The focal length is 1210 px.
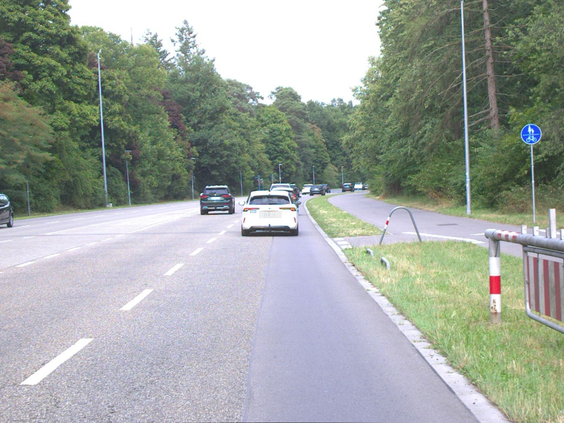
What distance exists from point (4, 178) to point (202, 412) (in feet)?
214

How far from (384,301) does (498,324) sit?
10.5ft

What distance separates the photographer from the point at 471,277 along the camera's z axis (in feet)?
64.6

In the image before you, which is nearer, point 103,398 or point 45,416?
point 45,416

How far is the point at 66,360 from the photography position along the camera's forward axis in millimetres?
10996

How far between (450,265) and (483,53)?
3812 centimetres

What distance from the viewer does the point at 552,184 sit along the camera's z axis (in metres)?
44.3

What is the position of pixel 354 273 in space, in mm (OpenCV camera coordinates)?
(1308, 1108, 21886)

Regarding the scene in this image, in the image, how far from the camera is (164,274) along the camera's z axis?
21.6m

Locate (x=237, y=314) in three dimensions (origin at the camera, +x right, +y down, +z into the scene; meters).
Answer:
(-0.55, 1.27, 15.02)

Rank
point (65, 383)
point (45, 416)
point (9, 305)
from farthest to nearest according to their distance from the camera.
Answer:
point (9, 305), point (65, 383), point (45, 416)

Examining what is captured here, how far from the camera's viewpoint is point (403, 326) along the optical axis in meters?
13.4

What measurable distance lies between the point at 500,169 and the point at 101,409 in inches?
1507

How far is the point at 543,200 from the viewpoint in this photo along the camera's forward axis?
4276 cm

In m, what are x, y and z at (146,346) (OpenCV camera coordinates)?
(-1.35, 1.33, 12.01)

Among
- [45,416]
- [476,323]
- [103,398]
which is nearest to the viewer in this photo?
[45,416]

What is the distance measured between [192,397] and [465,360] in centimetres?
253

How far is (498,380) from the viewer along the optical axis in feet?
29.6

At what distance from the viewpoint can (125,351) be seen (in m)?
11.7

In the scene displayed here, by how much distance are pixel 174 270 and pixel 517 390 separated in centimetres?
1444

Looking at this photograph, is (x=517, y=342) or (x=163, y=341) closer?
(x=517, y=342)

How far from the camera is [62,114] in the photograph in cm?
7969

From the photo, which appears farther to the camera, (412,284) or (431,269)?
(431,269)
